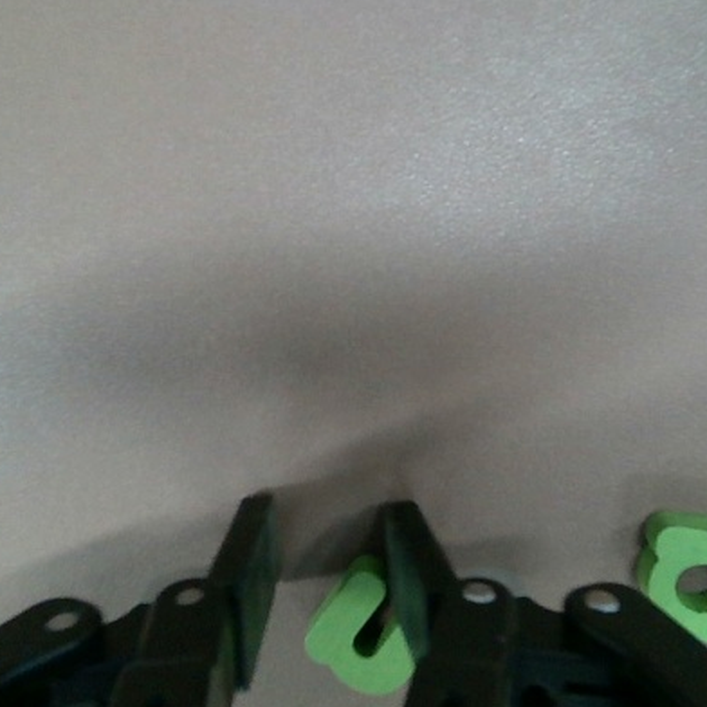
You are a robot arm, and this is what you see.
I'd like the distance from the camera to the green letter located at (363, 635). In centimetres, please.
approx. 14.9 centimeters
How far is the green letter located at (363, 635) laterally from where the fingertips are in centimetres?
right by 0.7 centimeters
